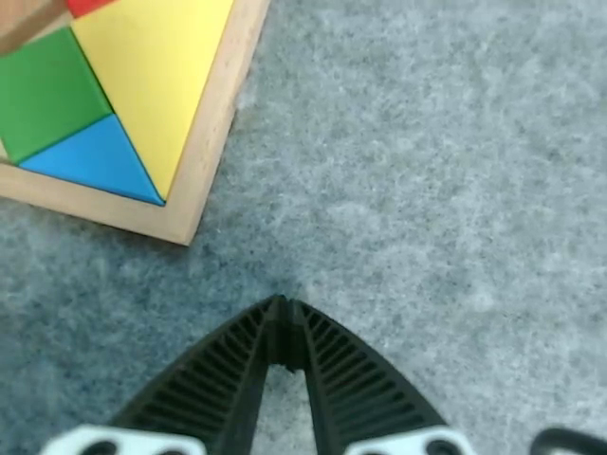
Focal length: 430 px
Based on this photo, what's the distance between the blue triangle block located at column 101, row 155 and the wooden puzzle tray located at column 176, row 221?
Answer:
Roughly 3.0 centimeters in a straight line.
